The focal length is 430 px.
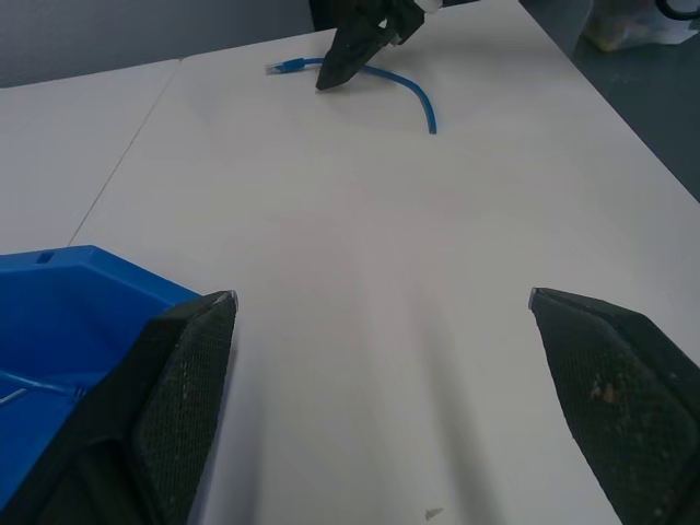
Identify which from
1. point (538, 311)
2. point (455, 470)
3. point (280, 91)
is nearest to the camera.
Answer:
point (538, 311)

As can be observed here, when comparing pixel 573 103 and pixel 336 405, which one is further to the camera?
pixel 573 103

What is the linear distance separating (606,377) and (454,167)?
0.231 m

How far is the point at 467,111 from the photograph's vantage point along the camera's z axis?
1.090ft

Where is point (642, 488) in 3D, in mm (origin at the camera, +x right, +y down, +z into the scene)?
(45, 34, 65)

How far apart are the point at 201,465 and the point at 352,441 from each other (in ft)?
0.375

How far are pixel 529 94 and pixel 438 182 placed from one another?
0.436 ft

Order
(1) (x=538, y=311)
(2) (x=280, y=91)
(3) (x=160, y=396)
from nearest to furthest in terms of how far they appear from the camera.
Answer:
(3) (x=160, y=396) → (1) (x=538, y=311) → (2) (x=280, y=91)

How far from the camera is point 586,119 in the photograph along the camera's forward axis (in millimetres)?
309

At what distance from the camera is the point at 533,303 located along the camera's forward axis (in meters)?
0.102

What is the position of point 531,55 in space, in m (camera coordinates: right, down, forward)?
(0.162, -0.188, 0.382)

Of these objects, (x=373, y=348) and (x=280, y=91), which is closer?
(x=373, y=348)

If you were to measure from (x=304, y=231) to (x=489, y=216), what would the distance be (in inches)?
4.41

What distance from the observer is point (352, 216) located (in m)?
0.273

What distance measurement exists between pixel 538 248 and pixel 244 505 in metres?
0.190

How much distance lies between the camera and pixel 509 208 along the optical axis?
0.255 metres

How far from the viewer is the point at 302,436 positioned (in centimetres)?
18.2

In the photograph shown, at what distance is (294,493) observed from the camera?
168mm

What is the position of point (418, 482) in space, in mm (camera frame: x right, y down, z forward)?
(26, 85, 165)

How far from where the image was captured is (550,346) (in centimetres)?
9.4

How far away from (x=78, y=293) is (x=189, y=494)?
12.9 centimetres

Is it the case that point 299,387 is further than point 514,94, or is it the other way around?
point 514,94

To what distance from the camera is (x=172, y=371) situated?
0.066 meters
